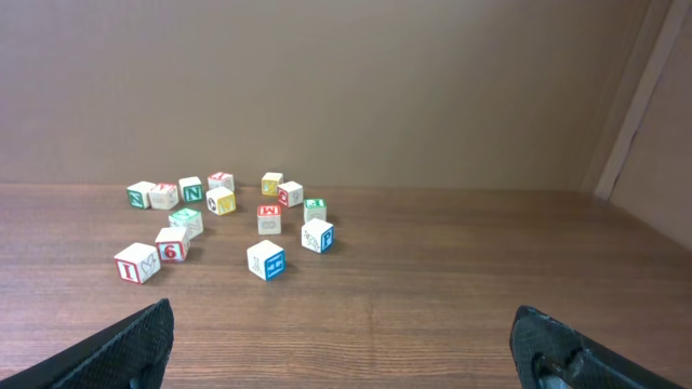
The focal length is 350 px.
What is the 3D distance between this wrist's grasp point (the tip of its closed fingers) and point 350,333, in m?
0.258

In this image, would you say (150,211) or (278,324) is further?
(150,211)

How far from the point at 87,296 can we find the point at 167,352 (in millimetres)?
354

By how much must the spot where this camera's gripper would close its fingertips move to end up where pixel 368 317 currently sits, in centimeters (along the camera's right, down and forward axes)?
(2.6, 9.0, 25.9)

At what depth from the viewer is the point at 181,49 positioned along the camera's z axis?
535mm

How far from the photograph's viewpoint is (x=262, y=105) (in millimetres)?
578

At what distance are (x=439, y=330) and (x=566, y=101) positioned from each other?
495mm

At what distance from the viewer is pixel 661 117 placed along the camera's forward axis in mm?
567

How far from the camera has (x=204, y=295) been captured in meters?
0.371

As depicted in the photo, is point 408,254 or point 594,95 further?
point 594,95

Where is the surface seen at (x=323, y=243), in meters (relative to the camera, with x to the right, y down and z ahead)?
(-0.024, 0.064, 0.450)

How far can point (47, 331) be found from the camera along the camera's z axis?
0.320 metres

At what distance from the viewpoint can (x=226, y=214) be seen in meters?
0.532

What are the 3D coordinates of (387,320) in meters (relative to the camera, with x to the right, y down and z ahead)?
(0.045, 0.127, 0.350)

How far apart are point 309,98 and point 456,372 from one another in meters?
0.444

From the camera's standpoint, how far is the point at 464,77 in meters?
0.580

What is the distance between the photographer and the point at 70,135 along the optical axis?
576 millimetres

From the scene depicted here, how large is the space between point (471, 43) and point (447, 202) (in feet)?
0.857

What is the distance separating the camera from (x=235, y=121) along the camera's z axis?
58.6 centimetres

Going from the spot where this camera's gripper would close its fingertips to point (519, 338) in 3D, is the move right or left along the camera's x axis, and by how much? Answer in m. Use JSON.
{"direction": "right", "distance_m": 0.046}

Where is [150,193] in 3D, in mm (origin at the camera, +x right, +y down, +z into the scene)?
(-289, 0, 526)

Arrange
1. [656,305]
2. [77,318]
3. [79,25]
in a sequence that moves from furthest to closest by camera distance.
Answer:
[79,25], [656,305], [77,318]

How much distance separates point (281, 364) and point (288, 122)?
0.398 meters

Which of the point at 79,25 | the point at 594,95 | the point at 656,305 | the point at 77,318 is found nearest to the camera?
the point at 77,318

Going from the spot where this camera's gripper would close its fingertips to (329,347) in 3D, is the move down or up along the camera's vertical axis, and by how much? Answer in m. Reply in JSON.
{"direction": "down", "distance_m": 0.105}

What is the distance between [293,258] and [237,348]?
0.143 metres
